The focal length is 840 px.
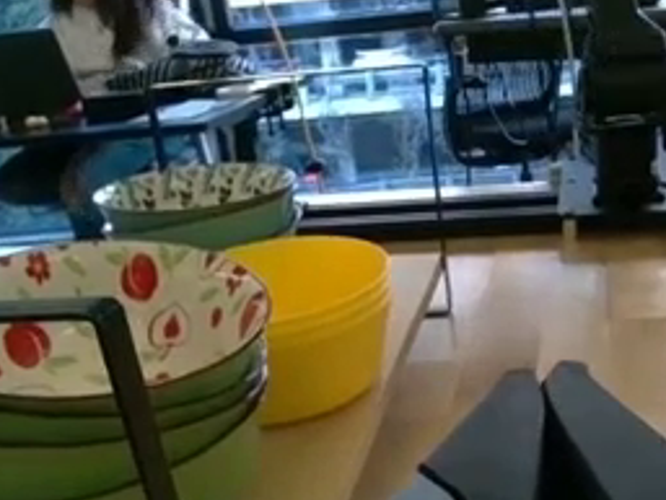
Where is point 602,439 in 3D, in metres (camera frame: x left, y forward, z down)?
(-0.026, 0.078, 0.018)

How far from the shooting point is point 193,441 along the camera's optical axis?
0.947ft

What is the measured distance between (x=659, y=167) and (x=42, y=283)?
0.58 meters

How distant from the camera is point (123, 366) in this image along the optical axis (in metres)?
0.20

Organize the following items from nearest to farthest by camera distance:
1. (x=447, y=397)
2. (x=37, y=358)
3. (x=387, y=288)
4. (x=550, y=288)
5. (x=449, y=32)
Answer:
(x=37, y=358) < (x=387, y=288) < (x=447, y=397) < (x=550, y=288) < (x=449, y=32)

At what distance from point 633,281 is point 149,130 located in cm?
153.2

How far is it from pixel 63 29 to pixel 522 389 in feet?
9.36

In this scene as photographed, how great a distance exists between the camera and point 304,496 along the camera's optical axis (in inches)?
13.84

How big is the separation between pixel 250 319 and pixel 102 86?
214.2 centimetres

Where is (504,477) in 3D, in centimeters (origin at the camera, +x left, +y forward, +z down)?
(-1.5, 7.0, 2.0)

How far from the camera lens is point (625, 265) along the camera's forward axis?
640 millimetres

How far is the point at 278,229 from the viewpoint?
510 mm

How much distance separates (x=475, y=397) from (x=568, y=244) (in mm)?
265

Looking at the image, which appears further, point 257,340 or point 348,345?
point 348,345

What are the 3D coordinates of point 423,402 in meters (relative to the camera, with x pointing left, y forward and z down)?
(-0.055, 0.490, 0.090)

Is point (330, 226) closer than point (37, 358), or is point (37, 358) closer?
point (37, 358)

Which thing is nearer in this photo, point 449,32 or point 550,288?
point 550,288

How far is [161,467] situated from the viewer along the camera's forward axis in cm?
21.6

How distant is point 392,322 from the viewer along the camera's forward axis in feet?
1.66

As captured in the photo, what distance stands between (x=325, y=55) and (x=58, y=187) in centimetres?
119.9

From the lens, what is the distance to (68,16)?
108.97 inches

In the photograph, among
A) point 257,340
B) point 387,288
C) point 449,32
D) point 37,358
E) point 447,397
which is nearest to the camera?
point 257,340

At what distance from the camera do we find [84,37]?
2697mm
